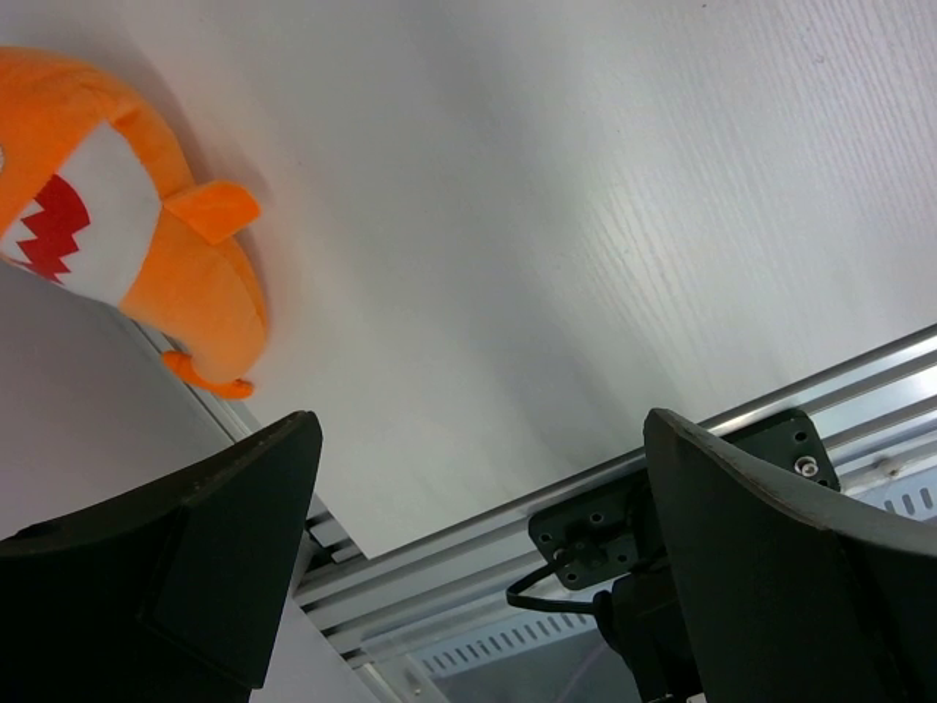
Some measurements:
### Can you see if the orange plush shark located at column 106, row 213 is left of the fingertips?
yes

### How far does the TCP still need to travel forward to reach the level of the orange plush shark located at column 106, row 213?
approximately 136 mm

